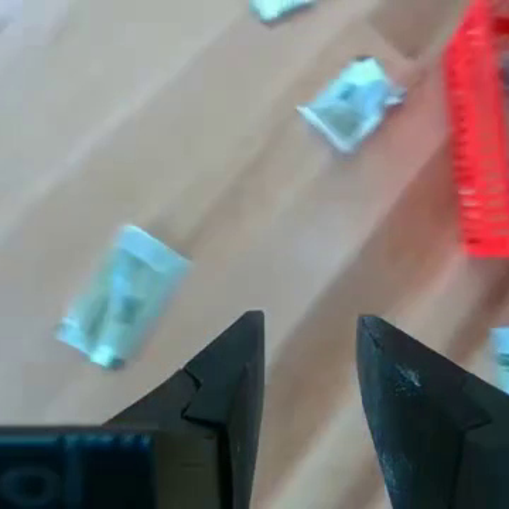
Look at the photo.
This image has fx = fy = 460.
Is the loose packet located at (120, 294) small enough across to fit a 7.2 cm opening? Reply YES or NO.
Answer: YES.
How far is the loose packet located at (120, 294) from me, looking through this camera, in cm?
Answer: 22
